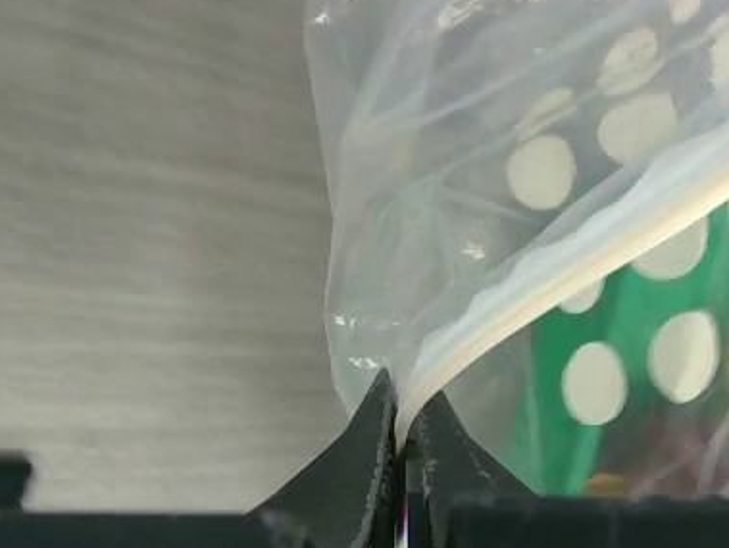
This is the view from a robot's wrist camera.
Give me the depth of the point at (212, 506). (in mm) ~315 mm.
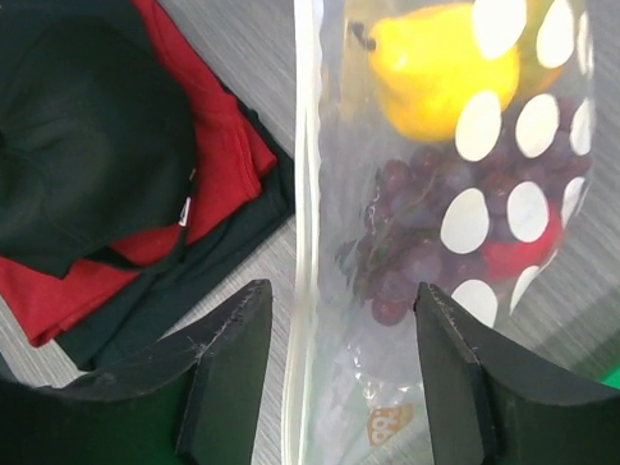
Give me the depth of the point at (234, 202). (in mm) ~356 mm.
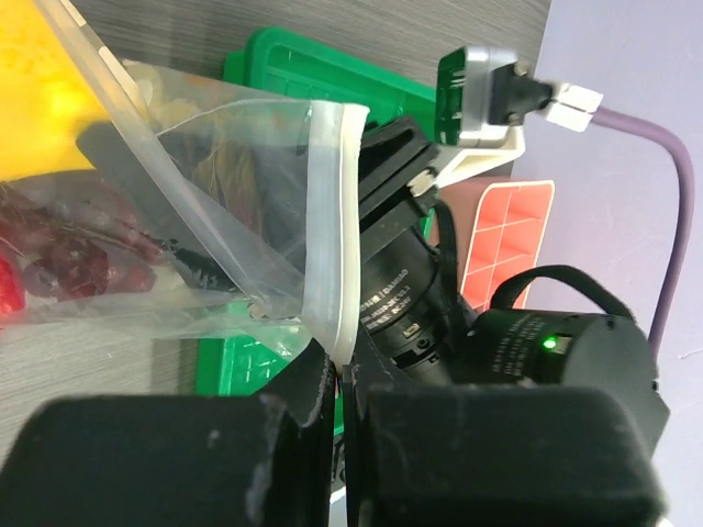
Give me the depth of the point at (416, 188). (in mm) ~167 mm.
